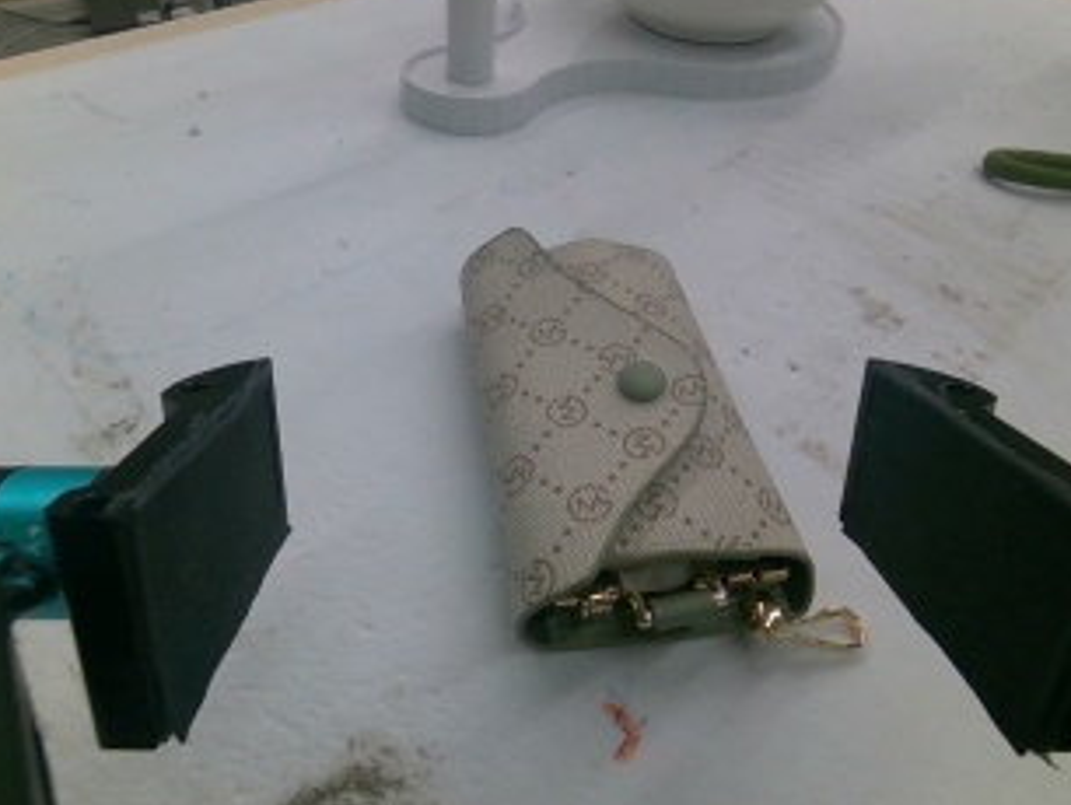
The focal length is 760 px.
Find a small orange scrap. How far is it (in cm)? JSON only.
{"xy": [617, 712], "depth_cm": 14.4}
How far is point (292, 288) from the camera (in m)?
0.233
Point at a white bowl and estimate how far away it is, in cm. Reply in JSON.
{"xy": [705, 8], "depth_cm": 32.4}
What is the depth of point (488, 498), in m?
0.179
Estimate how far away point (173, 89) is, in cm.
32.8
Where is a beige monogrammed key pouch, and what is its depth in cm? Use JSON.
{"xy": [652, 544], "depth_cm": 14.4}
